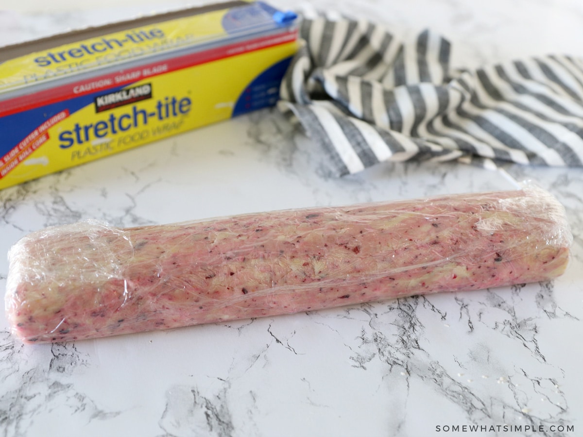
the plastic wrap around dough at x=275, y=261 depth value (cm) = 50
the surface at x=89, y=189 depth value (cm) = 59
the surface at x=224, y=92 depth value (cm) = 65
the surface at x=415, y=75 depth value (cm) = 69
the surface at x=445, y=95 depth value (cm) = 66
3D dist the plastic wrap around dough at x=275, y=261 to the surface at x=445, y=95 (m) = 0.23
